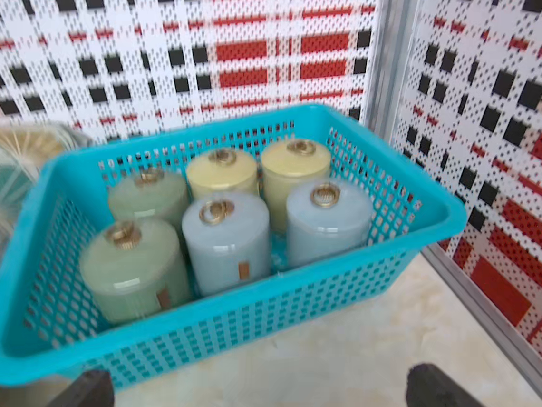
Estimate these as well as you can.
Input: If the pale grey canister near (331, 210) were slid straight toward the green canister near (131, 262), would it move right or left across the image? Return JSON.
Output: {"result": "left"}
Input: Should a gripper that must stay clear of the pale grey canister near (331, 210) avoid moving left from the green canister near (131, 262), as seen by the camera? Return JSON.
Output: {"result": "no"}
